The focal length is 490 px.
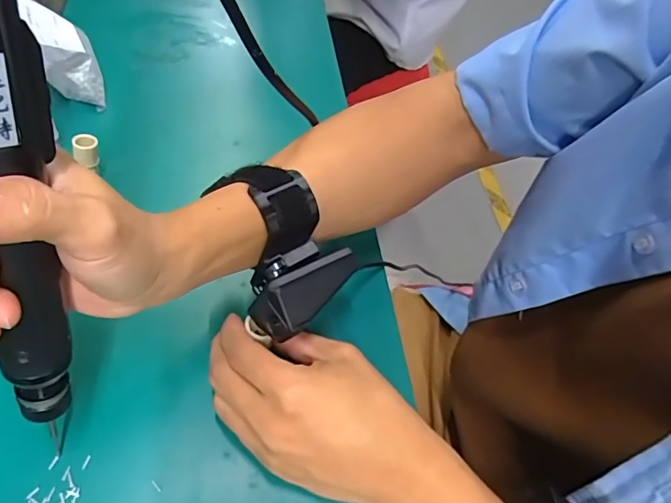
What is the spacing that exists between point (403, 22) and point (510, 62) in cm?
60.6

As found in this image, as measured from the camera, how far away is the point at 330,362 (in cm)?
26.7

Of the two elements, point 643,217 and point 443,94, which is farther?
point 443,94

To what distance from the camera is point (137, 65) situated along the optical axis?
47.2 cm

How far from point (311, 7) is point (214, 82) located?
275mm

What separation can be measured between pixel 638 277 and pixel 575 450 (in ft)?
0.354

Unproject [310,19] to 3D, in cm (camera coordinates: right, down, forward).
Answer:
(-4.1, -33.2, 68.7)

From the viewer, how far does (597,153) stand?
28.6cm

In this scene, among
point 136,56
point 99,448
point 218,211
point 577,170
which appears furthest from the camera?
point 136,56

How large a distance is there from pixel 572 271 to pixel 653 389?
0.263ft

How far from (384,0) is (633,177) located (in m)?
0.679

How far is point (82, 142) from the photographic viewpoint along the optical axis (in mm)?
345

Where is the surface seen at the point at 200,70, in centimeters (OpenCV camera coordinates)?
(-14.1, -18.7, 47.8)

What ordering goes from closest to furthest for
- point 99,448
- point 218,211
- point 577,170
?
point 218,211
point 99,448
point 577,170

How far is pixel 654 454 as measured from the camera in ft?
0.767

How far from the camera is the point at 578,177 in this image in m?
0.298

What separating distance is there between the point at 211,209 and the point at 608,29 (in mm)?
211

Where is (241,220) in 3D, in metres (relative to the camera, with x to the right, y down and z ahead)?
(-0.051, -0.016, 0.248)

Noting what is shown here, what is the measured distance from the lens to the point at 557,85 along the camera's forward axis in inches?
11.09

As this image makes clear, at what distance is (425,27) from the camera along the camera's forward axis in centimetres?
86.4

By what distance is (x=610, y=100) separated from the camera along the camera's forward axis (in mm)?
279

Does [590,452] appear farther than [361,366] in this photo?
Yes

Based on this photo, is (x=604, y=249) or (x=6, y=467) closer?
(x=6, y=467)
